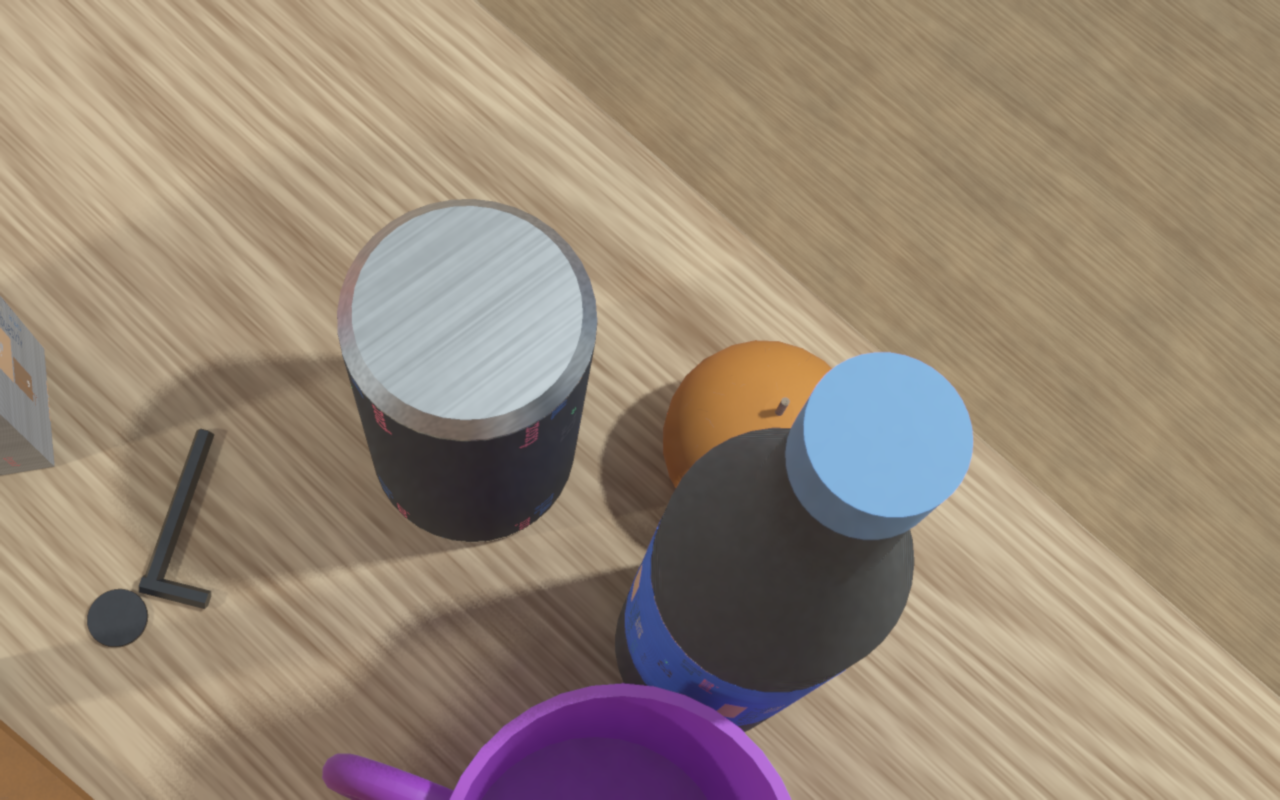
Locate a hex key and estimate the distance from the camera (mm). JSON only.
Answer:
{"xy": [173, 530], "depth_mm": 465}

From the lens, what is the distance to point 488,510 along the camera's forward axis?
43.6 cm

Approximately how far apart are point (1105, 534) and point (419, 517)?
2.747ft

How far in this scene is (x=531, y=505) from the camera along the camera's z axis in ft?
1.484

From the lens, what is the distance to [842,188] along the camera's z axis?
1245 mm

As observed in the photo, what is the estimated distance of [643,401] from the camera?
1.638ft

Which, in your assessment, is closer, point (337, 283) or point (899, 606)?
point (899, 606)

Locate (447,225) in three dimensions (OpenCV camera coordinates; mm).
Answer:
(-49, -45, 380)

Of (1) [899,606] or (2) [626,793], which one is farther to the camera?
(2) [626,793]

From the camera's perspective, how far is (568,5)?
4.187 feet

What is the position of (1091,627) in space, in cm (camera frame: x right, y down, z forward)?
(14.9, 7.5, 48.9)

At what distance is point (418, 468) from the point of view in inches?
15.79

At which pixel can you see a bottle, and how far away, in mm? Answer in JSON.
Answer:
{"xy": [795, 542], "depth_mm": 286}

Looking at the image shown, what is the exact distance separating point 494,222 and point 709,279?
0.148m

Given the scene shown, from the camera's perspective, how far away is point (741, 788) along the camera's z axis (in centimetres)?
39.6

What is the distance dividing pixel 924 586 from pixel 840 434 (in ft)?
0.806

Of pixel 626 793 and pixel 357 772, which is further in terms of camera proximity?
pixel 626 793

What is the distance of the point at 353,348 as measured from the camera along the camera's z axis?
36.8cm

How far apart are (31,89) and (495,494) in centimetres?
23.7
